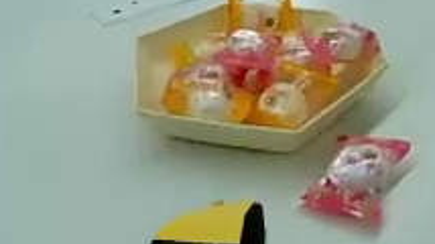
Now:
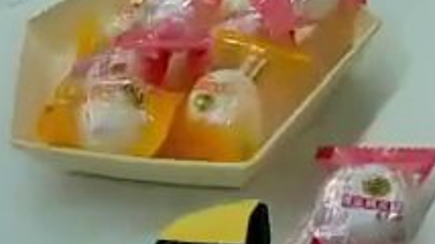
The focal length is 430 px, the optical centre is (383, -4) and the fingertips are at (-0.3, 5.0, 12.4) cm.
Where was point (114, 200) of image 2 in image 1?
[198, 162]
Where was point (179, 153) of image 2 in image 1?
[256, 124]
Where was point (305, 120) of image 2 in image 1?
[332, 118]
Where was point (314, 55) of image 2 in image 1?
[341, 81]
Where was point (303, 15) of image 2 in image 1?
[337, 55]
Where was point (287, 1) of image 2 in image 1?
[327, 45]
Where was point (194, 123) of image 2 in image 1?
[263, 112]
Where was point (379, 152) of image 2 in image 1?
[376, 140]
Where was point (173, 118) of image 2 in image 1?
[250, 108]
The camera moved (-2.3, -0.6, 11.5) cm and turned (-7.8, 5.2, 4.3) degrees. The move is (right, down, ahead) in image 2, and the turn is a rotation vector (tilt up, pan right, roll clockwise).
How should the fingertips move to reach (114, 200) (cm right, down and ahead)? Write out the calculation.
Same point in image 1: (198, 162)
Lens distortion: too large to triangulate
Depth ≈ 14.3 cm
Right of the camera ≈ -11.6 cm
Down from the camera ≈ 8.8 cm
From the fingertips = (right, down, depth) − fingertips = (-11.6, 8.8, 14.3) − (-0.3, 5.0, 12.4) = (-11.3, 3.8, 1.9) cm
Between the fingers? no
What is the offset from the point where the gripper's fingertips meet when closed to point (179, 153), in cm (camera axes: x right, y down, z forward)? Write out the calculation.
Same point in image 1: (256, 124)
Lens distortion: too large to triangulate
Depth ≈ 15.1 cm
Right of the camera ≈ -8.2 cm
Down from the camera ≈ 6.3 cm
From the fingertips = (right, down, depth) − fingertips = (-8.2, 6.3, 15.1) − (-0.3, 5.0, 12.4) = (-7.9, 1.3, 2.7) cm
Between the fingers? no
